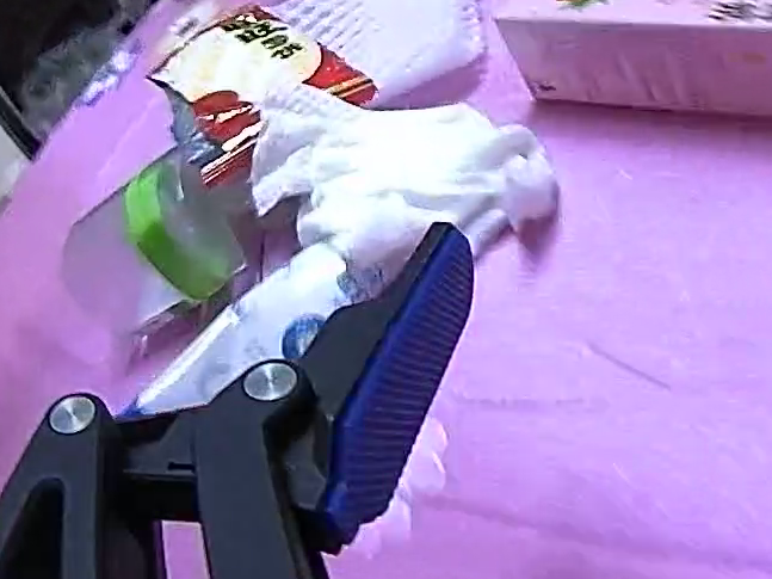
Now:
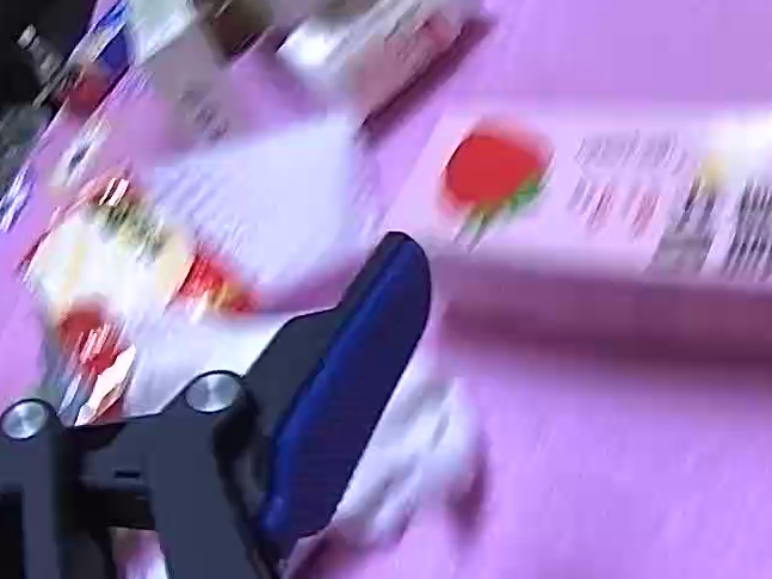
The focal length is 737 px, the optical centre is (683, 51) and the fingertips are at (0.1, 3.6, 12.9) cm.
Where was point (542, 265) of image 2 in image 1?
[621, 25]
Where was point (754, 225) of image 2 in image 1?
out of view
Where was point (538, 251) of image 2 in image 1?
[619, 20]
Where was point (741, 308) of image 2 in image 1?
[771, 56]
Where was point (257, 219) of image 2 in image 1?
[381, 31]
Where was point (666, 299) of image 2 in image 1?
[712, 48]
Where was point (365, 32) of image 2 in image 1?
out of view
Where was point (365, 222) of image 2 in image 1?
[473, 38]
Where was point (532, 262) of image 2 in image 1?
[614, 24]
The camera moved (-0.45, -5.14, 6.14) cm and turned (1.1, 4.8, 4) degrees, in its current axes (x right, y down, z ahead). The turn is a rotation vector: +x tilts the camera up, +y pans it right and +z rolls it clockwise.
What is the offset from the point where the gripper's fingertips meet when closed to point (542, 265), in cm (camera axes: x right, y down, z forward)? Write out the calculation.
Match in image 1: (621, 25)
Lens distortion: small
Without the rotation = (621, 25) rotated by (-1.1, -4.8, -4) degrees = (557, 46)
Parallax in y = 46 - 265 = -219 px
Pixels from centre = 46 - 51 = -5 px
Depth = (focal length * move down - pixels from centre * move ahead) / parallax = (737 * (-5.14) - (-5) * 6.14) / (-219) = (-3788.18 - (-30.7)) / (-219) = -3757.48 / (-219) = 17.2 cm
Right of the camera ≈ -3.4 cm
Down from the camera ≈ 5.2 cm
From the fingertips = (right, down, depth) - fingertips = (-3.4, 5.2, 17.2) - (0.1, 3.6, 12.9) = (-3.5, 1.6, 4.3) cm
Between the fingers? no
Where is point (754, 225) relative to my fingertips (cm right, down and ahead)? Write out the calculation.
Match in image 1: out of view, so can't triangulate
Depth ≈ 16.1 cm
Right of the camera = (x - centre x) * depth / focal length = (754 - 683) * 16.1 / 737 = 1.6 cm
Down from the camera = (y - centre y) * depth / focal length = (225 - 51) * 16.1 / 737 = 3.8 cm
From the fingertips = (right, down, depth) - fingertips = (1.6, 3.8, 16.1) - (0.1, 3.6, 12.9) = (1.5, 0.2, 3.2) cm
Between the fingers? no
